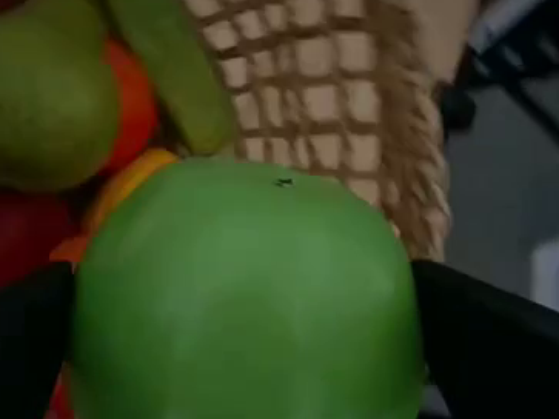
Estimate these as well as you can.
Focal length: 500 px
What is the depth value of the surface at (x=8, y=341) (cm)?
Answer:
Maybe 7.0 centimetres.
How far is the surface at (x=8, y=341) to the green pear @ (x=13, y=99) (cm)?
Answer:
Around 13.3 centimetres.
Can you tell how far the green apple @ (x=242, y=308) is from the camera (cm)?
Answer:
The camera is 8.2 centimetres from the green apple @ (x=242, y=308).
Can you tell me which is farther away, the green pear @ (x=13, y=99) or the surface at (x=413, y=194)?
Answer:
The surface at (x=413, y=194) lies farther out.
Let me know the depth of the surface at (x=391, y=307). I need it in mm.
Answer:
That's 94 millimetres.
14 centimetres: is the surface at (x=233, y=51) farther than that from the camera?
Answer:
yes
